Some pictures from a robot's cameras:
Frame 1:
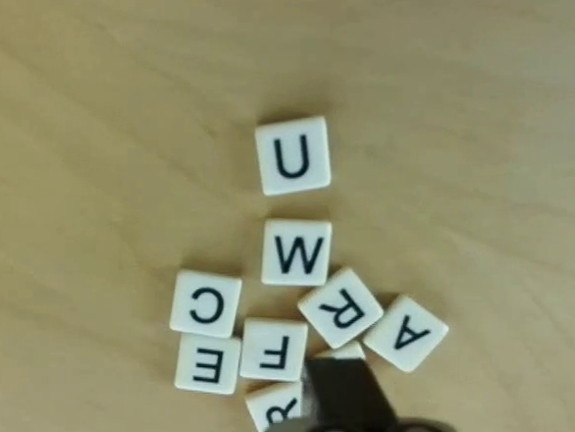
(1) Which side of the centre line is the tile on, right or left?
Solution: right
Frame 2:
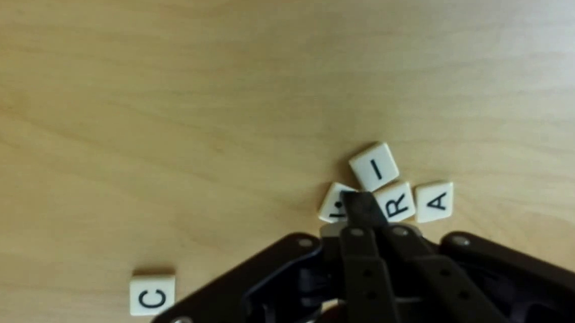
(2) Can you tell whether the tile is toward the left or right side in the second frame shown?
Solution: right
